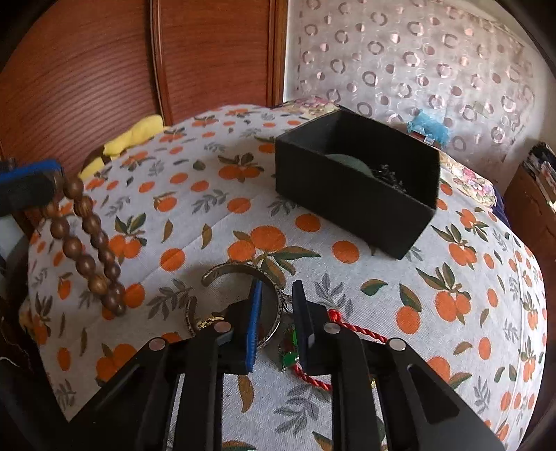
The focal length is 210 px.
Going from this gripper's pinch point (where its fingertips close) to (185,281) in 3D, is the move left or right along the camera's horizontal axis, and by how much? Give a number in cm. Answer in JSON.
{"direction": "left", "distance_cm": 6.5}

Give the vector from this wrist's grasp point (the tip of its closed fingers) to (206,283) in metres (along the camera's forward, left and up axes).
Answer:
(0.006, 0.048, 0.003)

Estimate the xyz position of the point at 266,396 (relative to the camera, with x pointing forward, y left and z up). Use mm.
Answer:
(93, 6, -89)

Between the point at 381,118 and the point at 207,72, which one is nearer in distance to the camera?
the point at 207,72

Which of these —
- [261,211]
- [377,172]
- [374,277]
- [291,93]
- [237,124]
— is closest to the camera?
[374,277]

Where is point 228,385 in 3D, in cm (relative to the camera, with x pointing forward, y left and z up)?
(9.6, 2.7, -8.5)

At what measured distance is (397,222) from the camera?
0.426 feet

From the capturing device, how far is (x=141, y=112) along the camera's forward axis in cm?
61.1

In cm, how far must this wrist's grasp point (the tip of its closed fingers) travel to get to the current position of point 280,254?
3.3

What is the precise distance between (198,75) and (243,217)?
904 millimetres

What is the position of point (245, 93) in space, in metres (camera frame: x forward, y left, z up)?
(0.972, 0.170, 0.766)

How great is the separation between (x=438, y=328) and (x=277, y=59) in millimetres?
1404

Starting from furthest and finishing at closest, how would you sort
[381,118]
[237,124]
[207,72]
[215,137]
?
[381,118], [207,72], [237,124], [215,137]

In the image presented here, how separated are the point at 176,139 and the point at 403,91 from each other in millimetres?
1935

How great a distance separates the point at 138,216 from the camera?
0.177 m

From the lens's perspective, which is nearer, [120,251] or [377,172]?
[120,251]

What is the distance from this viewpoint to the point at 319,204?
0.556 ft

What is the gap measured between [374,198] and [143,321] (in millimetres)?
177

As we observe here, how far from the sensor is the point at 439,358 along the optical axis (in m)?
0.098

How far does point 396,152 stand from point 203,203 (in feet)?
0.690

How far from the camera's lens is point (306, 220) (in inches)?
6.90

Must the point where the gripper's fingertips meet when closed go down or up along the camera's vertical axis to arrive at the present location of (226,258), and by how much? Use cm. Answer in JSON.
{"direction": "up", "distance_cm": 1.9}

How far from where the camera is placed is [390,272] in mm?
144

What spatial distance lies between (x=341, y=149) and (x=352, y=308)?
7.48 inches

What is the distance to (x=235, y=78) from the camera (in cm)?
86.0

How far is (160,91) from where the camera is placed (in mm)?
597

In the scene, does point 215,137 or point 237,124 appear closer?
point 215,137
